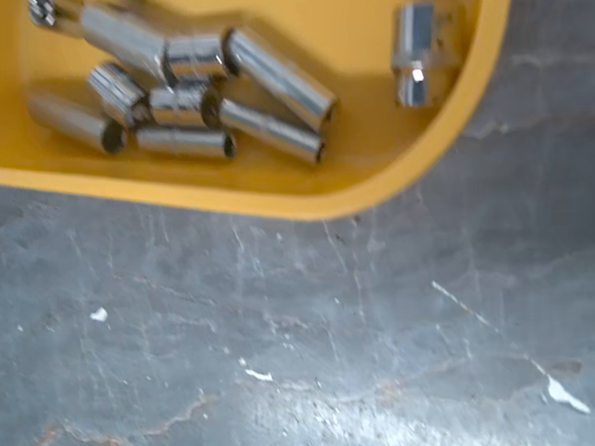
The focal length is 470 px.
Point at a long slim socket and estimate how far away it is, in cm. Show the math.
Pixel: (256, 60)
Opposite edges: (227, 40), (332, 116)
Size in pixels = √((332 - 227)² + (116 - 40)²) = 130 px
Physical size ≈ 5.0 cm
Distance from the camera = focal length · physical size / size in pixels = 470 · 5.0 / 130 = 18.1 cm
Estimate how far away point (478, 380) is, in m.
0.180
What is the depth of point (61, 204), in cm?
25.3
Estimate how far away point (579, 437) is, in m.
0.169
